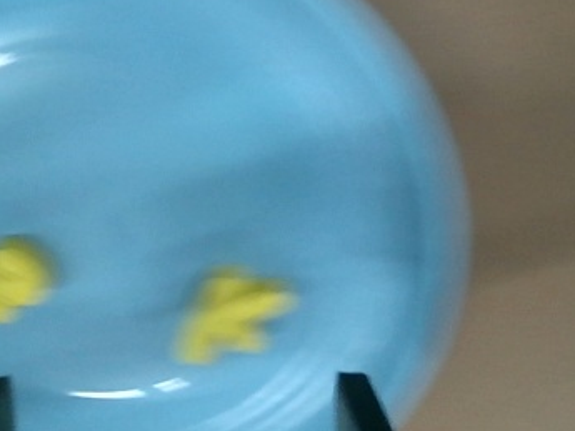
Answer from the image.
Estimate the straight-line distance from the gripper tips to the blue plate @ (180, 45).
Around 3.5 in, I'd say.
